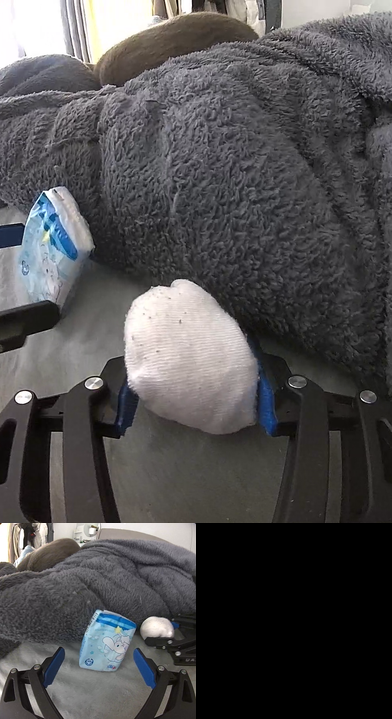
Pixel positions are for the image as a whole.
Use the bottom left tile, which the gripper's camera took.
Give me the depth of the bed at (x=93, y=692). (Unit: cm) 9.1 cm.
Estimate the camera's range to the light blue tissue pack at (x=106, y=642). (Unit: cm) 10.4 cm.
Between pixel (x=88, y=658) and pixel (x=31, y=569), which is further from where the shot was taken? Pixel (x=31, y=569).
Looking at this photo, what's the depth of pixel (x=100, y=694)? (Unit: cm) 8.8 cm.
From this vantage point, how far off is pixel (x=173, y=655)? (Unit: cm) 8.8 cm.
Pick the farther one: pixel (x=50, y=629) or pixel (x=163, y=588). Pixel (x=163, y=588).
